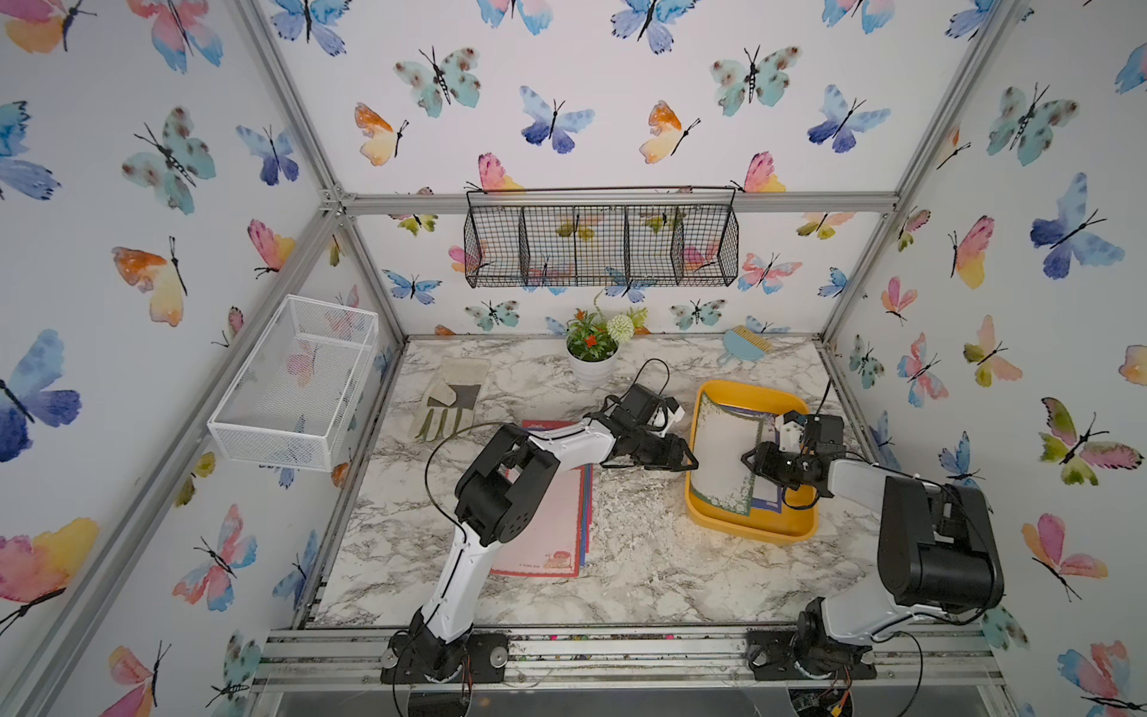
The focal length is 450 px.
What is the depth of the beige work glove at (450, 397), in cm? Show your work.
Physical size ≈ 13.4 cm
Edges: (425, 389), (474, 405)
Size in the image = √((474 − 425)² + (405 − 389)²) = 52 px
Distance from the camera = focal length × physical size ÷ size in the image = 450 × 13.4 ÷ 52 = 116.0 cm
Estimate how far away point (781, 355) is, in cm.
119.9
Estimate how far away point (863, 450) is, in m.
1.038
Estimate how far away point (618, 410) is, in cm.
81.3
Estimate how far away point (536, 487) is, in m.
0.556
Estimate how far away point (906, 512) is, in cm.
48.4
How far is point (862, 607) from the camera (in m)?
0.566
